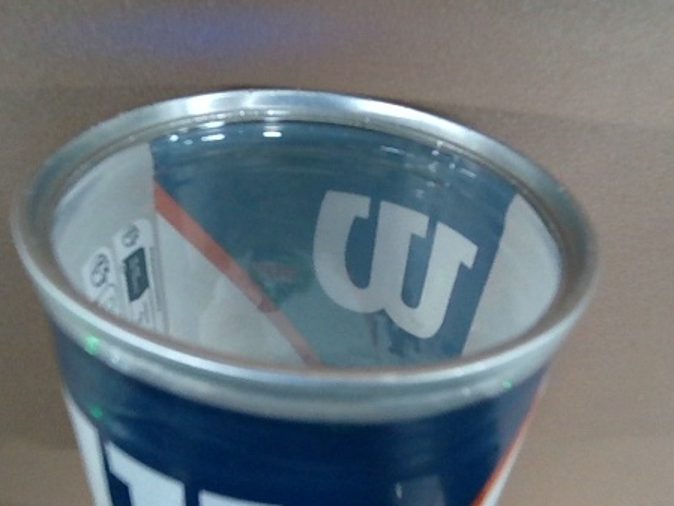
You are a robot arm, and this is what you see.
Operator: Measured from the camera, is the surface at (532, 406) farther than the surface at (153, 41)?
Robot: Yes.
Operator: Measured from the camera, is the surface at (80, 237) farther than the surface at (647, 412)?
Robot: No.
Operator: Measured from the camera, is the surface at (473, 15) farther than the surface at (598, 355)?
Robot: No.
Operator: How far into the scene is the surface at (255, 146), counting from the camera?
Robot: 0.107m.
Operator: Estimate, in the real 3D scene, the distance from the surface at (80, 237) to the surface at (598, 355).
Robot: 0.121m.
